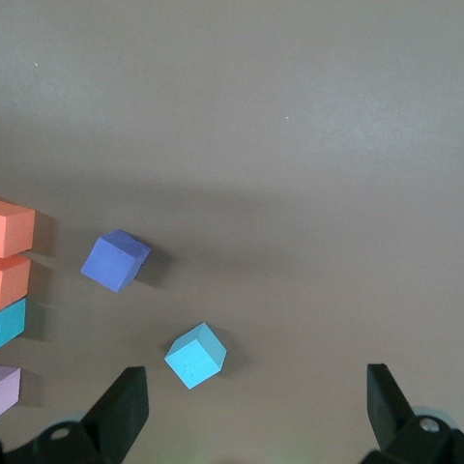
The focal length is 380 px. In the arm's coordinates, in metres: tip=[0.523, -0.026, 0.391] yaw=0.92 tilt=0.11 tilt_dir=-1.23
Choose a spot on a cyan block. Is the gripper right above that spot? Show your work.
Cyan block: at (197, 353)
Where the gripper would land: (288, 219)
Gap right in the picture ≈ -0.130 m
Gap up in the picture ≈ -0.187 m
Picture right, in the arm's axes = (cos(yaw), sin(yaw)) = (cos(0.92), sin(0.92)) = (0.606, 0.796)
Picture up, in the arm's axes = (-sin(yaw), cos(yaw)) = (-0.796, 0.606)
Move = gap right × picture right + gap up × picture up = -0.130 × (0.606, 0.796) + (-0.187) × (-0.796, 0.606) = (0.070, -0.217) m
Goal = tip + move = (0.523, -0.026) + (0.070, -0.217) = (0.593, -0.243) m
Distance to move = √(0.070² + (-0.217)²) = 0.228 m
Lined up (within 0.02 m)? 0.228 ≥ 0.02, so no
